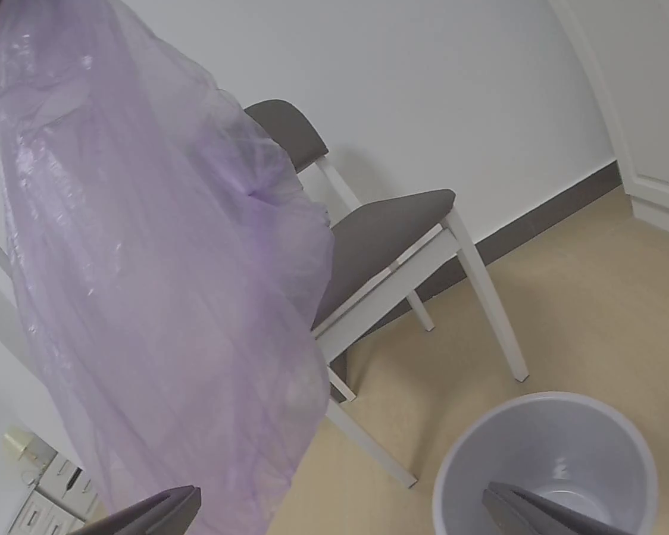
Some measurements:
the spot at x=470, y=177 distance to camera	0.93 m
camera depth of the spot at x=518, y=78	0.81 m
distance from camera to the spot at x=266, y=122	0.72 m
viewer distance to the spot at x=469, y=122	0.87 m
